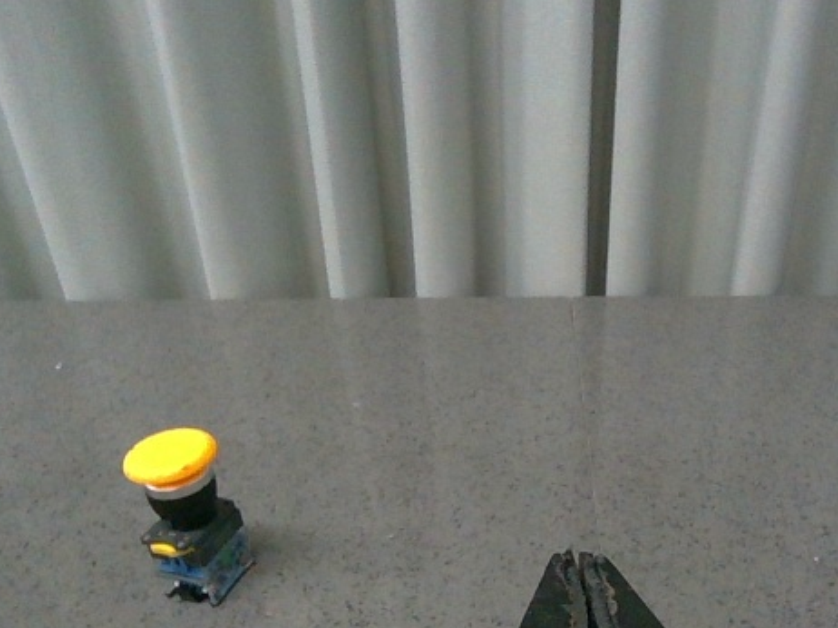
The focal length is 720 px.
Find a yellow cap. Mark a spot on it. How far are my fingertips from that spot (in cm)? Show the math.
Where the fingertips would meet: pixel (550, 575), depth ≈ 10.0 cm
Yellow cap: pixel (169, 458), depth ≈ 30.9 cm
Forward = object depth − fingertip depth = 30.9 − 10.0 = 20.9 cm
Right of the fingertips ≈ -14.7 cm
Down from the fingertips ≈ -0.3 cm
Straight-line distance = √(forward² + right² + down²) = √(20.9² + (-14.7)² + (-0.3)²) = 25.6 cm
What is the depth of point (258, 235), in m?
0.681
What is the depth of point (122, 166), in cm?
65.6
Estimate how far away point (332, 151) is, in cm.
61.8
